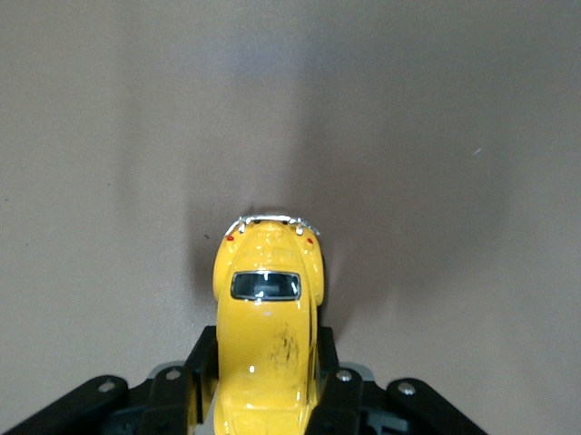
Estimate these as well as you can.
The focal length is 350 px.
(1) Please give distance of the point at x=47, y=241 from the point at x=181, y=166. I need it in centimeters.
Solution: 7.6
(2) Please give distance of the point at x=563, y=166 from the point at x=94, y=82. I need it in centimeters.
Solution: 20.8
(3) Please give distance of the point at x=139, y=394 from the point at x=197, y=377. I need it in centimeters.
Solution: 1.9
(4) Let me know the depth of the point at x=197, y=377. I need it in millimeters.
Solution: 122
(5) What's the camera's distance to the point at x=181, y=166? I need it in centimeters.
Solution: 15.8
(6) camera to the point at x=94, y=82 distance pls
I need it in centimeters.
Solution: 15.4
